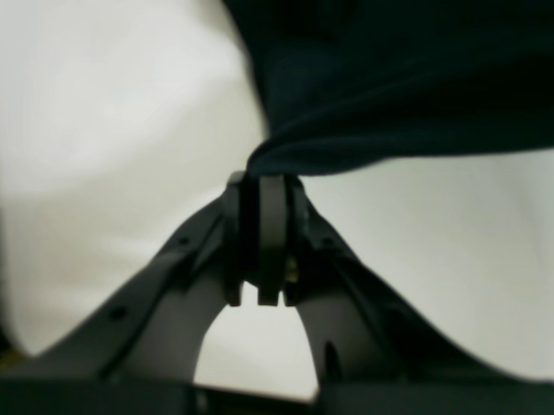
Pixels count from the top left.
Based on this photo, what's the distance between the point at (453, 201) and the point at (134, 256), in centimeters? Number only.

23.3

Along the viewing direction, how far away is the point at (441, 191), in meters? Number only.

0.190

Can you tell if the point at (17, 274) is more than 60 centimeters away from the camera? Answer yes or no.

no

